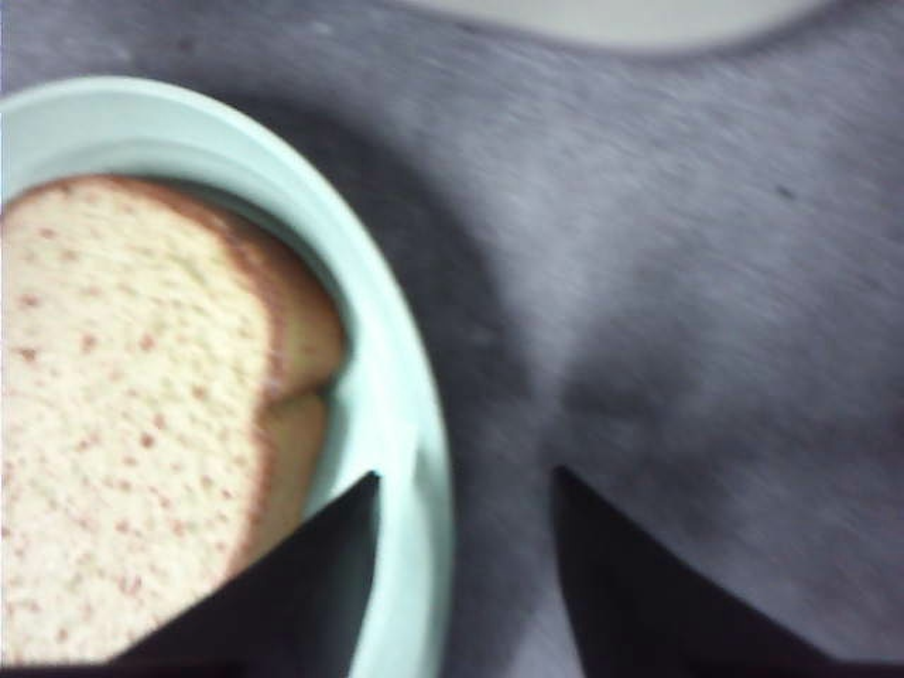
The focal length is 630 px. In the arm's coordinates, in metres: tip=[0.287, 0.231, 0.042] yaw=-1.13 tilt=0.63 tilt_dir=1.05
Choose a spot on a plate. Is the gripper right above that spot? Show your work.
Plate: pixel (403, 410)
Spot straight below the gripper: (491, 483)
Gap right in the image ≈ -0.016 m
Gap up in the image ≈ 0.015 m
Image right, in the arm's axes = (cos(yaw), sin(yaw)) = (cos(-1.13), sin(-1.13)) = (0.427, -0.904)
Image up, in the arm's axes = (-sin(yaw), cos(yaw)) = (0.904, 0.427)
Move = gap right × image right + gap up × image up = -0.016 × (0.427, -0.904) + 0.015 × (0.904, 0.427) = (0.007, 0.021) m
Target = tip + move = (0.287, 0.231) + (0.007, 0.021) = (0.294, 0.252) m
Distance to move = √(0.007² + 0.021²) = 0.022 m
Lined up (within 0.02 m)? 0.022 ≥ 0.02, so no
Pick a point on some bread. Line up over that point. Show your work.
Bread: pixel (129, 410)
Spot straight below the gripper: (491, 483)
Gap right in the image ≈ -0.076 m
Gap up in the image ≈ 0.015 m
Image right, in the arm's axes = (cos(yaw), sin(yaw)) = (cos(-1.13), sin(-1.13)) = (0.427, -0.904)
Image up, in the arm's axes = (-sin(yaw), cos(yaw)) = (0.904, 0.427)
Move = gap right × image right + gap up × image up = -0.076 × (0.427, -0.904) + 0.015 × (0.904, 0.427) = (-0.019, 0.075) m
Target = tip + move = (0.287, 0.231) + (-0.019, 0.075) = (0.268, 0.306) m
Distance to move = √((-0.019)² + 0.075²) = 0.077 m
Lined up already (within 0.02 m)? 0.077 ≥ 0.02, so no
